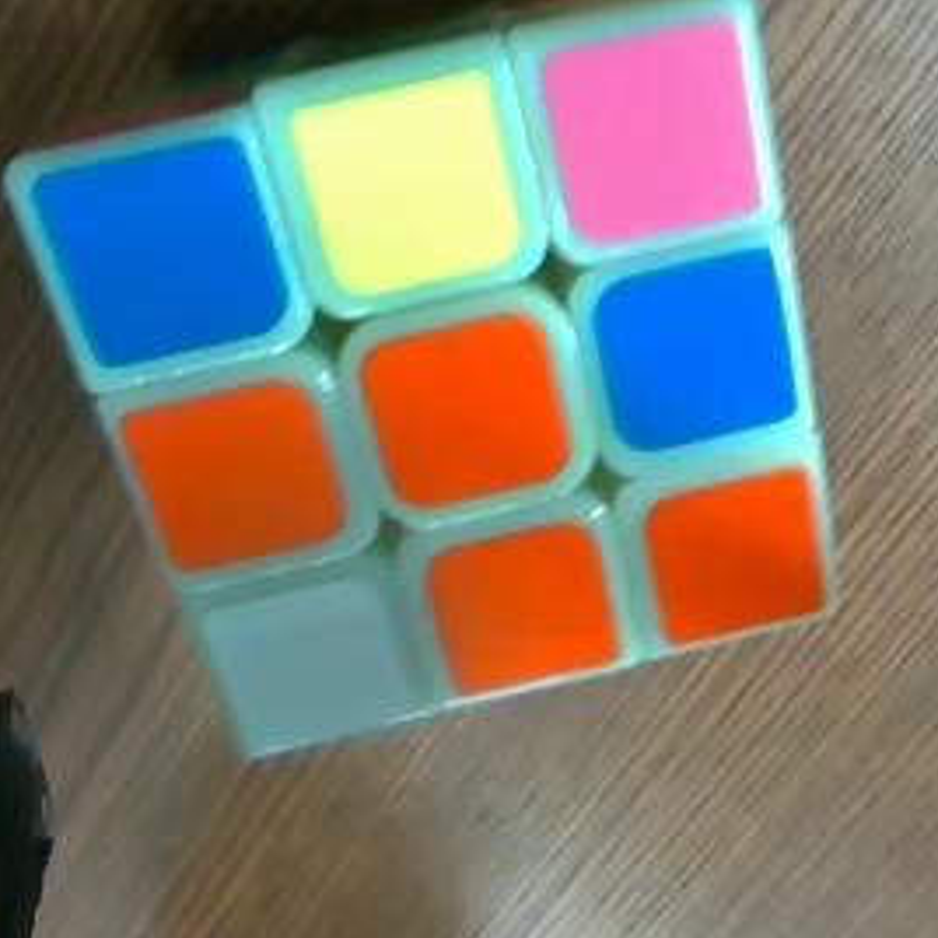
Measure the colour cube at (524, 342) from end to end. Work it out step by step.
Real span ≈ 5.5 cm
Opposite edges: (114, 445), (793, 275)
Span in the image = √((793 - 114)² + (445 - 275)²) = 700 px
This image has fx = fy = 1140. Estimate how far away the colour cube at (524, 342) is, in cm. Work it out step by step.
Depth = focal length × real span / span in the image = 1140 × 5.5 / 700 = 9.0 cm
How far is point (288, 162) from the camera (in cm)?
8.2
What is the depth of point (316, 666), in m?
0.097
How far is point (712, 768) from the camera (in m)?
0.178
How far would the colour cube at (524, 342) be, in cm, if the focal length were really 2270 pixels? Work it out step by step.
Depth = focal length × real span / span in the image = 2270 × 5.5 / 700 = 17.8 cm
